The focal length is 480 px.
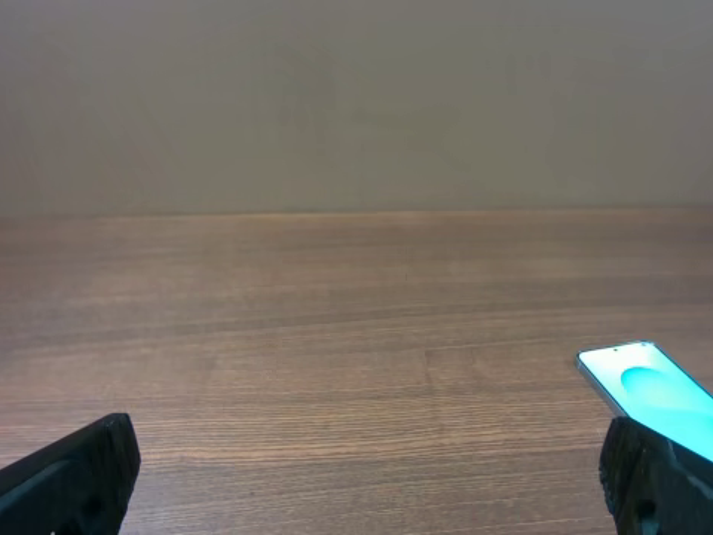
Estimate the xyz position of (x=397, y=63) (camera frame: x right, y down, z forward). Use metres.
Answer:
(0.046, -0.228, 0.537)

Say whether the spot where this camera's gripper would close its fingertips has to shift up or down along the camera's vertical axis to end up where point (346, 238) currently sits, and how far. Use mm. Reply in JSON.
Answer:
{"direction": "up", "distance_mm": 67}

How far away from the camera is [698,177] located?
2.030 feet

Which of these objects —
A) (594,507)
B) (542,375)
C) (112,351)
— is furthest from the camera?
(112,351)

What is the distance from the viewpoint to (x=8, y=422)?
0.323 metres

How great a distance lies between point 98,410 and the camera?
1.088 ft

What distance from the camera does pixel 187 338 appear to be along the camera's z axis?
39.9 cm

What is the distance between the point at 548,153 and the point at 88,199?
57.3cm

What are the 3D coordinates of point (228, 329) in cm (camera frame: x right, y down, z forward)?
(-10.7, 5.2, 41.0)

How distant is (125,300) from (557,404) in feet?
1.234

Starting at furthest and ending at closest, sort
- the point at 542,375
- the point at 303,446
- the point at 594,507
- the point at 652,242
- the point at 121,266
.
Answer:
1. the point at 652,242
2. the point at 121,266
3. the point at 542,375
4. the point at 303,446
5. the point at 594,507

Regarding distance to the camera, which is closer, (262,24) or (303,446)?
(303,446)

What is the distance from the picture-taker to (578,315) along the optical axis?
0.418 meters

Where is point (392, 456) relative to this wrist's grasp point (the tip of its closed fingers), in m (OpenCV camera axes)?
(0.019, 0.082, 0.199)

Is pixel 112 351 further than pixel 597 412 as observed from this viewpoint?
Yes

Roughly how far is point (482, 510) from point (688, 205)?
1.909 ft

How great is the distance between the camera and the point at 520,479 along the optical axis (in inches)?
10.95

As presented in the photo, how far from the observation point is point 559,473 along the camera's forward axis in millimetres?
280

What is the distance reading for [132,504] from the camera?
0.270 metres

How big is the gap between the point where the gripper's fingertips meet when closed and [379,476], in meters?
0.208

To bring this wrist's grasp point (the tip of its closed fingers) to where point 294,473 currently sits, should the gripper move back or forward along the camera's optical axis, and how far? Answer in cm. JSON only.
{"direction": "forward", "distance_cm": 19.1}

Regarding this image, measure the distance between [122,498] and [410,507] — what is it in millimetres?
209

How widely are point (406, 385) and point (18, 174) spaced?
1.746 ft

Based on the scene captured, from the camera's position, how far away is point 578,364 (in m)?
0.363

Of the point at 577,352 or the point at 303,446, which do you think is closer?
the point at 303,446

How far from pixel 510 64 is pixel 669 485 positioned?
0.553 m

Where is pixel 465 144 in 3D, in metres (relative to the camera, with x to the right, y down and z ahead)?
(0.134, -0.150, 0.585)
